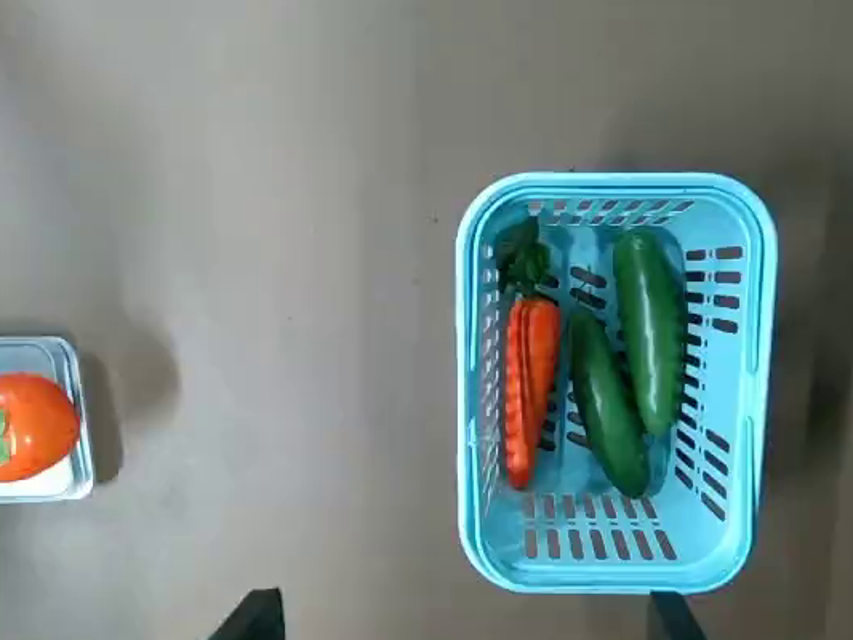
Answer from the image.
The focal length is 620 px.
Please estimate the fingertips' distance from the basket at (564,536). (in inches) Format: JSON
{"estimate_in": 13.1}

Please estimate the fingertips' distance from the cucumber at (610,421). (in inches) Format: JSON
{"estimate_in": 13.7}

